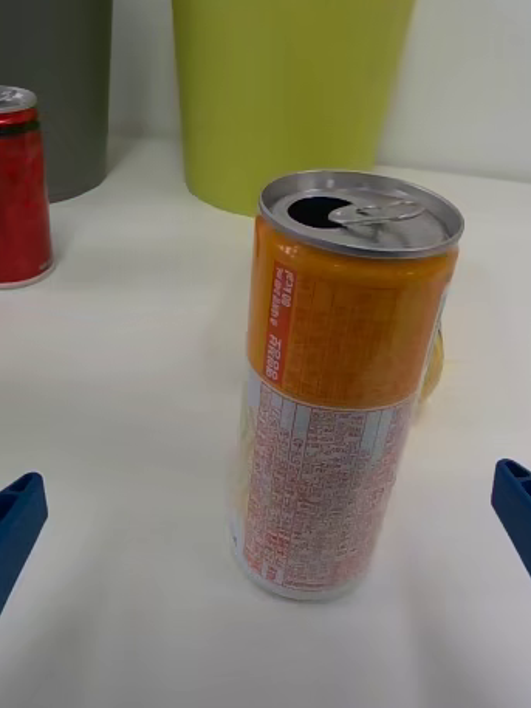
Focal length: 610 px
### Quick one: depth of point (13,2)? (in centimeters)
36.0 centimetres

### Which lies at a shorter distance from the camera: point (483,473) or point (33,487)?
point (33,487)

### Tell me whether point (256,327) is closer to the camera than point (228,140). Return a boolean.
true

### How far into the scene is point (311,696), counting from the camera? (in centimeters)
18.8 centimetres

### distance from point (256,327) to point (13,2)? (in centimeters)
33.0 centimetres

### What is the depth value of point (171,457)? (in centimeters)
26.1 centimetres

